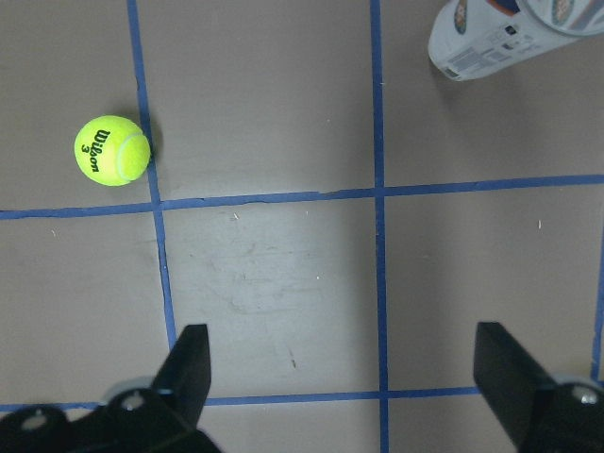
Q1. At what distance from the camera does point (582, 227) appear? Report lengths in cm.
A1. 46.8 centimetres.

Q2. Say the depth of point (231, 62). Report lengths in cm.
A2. 44.4 centimetres.

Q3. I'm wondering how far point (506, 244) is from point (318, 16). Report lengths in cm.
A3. 30.6 centimetres.

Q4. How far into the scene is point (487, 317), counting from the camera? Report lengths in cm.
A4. 49.1 centimetres.

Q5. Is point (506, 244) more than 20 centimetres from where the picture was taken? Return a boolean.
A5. True

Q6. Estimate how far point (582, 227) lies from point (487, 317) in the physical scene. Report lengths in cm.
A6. 13.8 centimetres.

